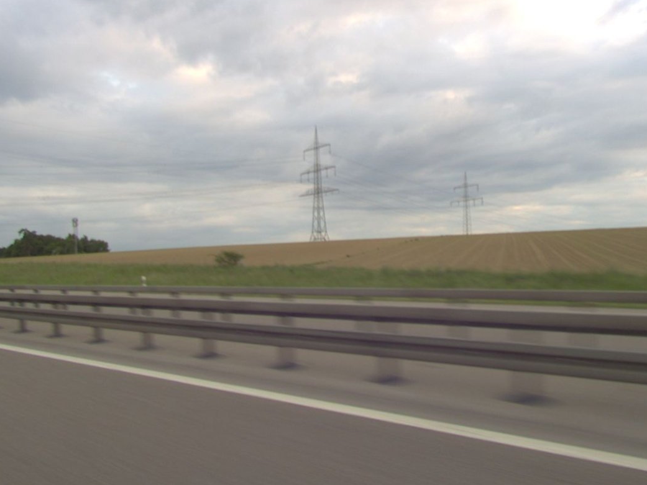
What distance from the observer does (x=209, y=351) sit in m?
11.7

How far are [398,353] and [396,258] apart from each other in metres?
72.1

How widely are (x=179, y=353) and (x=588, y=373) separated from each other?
25.2 ft

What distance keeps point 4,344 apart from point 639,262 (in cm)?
5367

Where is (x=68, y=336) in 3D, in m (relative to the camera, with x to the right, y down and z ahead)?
(-6.19, 2.24, 15.12)

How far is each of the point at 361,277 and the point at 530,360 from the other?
31.3 m

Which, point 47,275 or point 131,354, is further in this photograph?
point 47,275

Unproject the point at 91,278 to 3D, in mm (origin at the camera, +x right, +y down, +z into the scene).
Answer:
(-21195, 3240, 57010)

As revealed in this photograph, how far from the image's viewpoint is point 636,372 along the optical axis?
585 centimetres

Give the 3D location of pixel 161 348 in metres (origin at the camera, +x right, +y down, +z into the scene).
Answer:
(-3.24, 2.06, 12.40)

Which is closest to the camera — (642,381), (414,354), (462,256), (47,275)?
(642,381)

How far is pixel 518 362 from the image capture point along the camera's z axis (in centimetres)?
661

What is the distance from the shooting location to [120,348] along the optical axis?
1248cm

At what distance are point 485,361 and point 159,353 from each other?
6.95m

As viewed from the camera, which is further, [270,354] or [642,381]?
[270,354]

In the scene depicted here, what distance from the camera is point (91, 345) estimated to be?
13304 mm

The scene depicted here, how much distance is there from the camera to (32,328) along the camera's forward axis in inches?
698

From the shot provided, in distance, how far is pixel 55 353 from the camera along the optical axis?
1200 centimetres

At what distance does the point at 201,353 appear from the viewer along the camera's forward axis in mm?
11511

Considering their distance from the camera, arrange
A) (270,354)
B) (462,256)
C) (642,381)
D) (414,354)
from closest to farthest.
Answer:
(642,381) < (414,354) < (270,354) < (462,256)

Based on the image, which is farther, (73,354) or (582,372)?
(73,354)

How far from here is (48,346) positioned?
1338cm

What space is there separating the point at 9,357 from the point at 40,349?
1.43 meters
